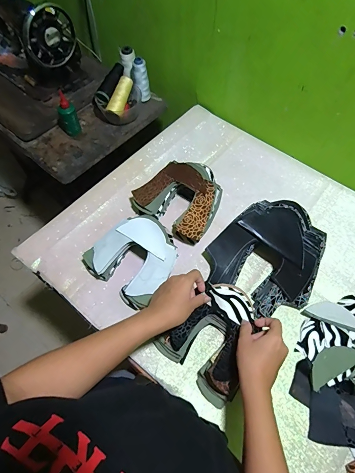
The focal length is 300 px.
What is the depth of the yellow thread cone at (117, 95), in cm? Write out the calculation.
Edges: (130, 78), (113, 113)
Real size ≈ 10.5 cm
Size in pixels = √((130 - 113)² + (113 - 78)²) = 39 px
Depth = focal length × real size / size in pixels = 300 × 10.5 / 39 = 80.8 cm
